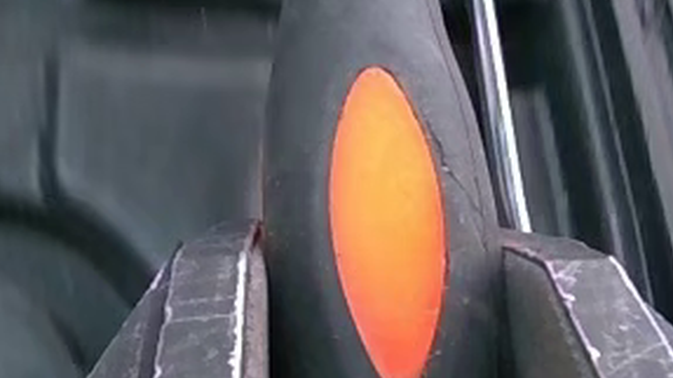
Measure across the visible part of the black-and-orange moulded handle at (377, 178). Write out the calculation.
Physical size: about 2.2 cm
Edge pixels: (264, 184), (487, 173)
Apparent size = sqrt((487 - 264)^2 + (184 - 173)^2) = 223 px
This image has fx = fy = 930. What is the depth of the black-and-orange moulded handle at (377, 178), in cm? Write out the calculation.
Distance from the camera = focal length * physical size / apparent size = 930 * 2.2 / 223 = 9.2 cm
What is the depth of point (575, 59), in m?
0.156
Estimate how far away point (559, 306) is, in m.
0.076
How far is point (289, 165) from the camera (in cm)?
9.0
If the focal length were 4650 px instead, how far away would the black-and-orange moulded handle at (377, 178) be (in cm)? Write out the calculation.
Distance from the camera = focal length * physical size / apparent size = 4650 * 2.2 / 223 = 45.9 cm
